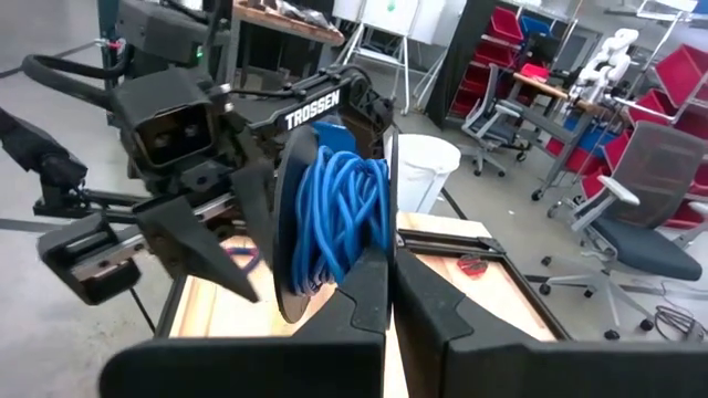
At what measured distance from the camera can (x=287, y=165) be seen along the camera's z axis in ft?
0.38

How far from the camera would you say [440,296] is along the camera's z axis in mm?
73

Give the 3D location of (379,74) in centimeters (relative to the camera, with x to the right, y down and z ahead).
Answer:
(38.1, -198.1, 558.8)

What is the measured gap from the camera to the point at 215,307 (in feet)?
1.89

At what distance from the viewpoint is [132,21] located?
237mm

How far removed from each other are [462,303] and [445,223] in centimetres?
95.8

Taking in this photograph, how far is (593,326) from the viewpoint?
6.677 ft

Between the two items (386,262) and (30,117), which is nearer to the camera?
(386,262)

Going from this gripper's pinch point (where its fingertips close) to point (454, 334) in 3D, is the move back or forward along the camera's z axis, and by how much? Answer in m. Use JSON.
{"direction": "back", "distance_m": 0.050}

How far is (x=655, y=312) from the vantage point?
2.32 metres

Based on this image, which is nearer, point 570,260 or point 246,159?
point 246,159

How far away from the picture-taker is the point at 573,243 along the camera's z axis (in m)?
2.90

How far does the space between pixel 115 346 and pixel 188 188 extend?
1.36 metres

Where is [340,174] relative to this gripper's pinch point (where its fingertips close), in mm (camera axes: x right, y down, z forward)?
(-16, -27, 9)

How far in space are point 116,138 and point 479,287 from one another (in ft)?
8.26

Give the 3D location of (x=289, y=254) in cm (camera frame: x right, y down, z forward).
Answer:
(-2.1, 1.7, 11.4)

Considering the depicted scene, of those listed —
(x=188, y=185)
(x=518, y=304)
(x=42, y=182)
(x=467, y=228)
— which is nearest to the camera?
(x=188, y=185)

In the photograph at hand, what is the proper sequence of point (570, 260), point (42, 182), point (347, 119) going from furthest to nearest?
point (570, 260) → point (42, 182) → point (347, 119)

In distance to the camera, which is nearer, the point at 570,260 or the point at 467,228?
the point at 467,228

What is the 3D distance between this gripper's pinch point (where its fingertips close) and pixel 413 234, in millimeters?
795

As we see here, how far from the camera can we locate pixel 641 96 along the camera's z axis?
9.327 ft

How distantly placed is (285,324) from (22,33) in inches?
181.66

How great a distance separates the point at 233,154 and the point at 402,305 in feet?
0.63

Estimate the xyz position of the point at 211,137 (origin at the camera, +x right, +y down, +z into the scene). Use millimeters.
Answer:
(-93, -41, 232)

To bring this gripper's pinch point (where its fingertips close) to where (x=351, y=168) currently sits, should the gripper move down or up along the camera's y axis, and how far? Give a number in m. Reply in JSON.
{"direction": "up", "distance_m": 0.029}

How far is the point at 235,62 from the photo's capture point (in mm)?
2296

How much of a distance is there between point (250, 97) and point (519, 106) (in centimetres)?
378.4
